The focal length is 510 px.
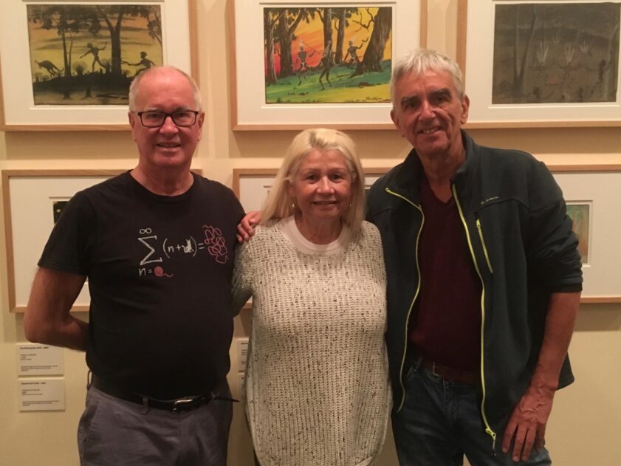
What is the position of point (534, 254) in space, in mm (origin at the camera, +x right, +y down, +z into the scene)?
(515, 49, 1182)

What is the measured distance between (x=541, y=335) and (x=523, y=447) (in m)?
0.26

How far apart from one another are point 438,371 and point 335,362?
269 mm

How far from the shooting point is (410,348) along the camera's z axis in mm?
1292

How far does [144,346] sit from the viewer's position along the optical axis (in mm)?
1133

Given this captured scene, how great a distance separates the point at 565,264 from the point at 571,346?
0.66m

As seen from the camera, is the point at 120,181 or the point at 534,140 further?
the point at 534,140

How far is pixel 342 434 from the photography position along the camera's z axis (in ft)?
3.86

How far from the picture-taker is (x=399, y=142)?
5.26 feet

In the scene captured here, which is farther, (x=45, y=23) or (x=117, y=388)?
(x=45, y=23)

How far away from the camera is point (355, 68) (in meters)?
1.56

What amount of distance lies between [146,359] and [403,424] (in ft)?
2.20

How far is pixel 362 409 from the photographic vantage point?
1.23m

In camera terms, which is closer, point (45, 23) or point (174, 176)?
point (174, 176)

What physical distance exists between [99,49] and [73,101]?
0.56 feet

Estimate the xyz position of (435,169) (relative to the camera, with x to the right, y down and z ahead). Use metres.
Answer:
(0.30, -0.15, 1.25)

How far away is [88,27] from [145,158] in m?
0.61

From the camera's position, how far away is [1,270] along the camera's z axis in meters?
1.58

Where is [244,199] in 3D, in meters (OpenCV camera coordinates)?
(-0.20, -0.10, 1.57)

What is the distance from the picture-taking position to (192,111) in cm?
118

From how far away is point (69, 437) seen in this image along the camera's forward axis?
165 cm
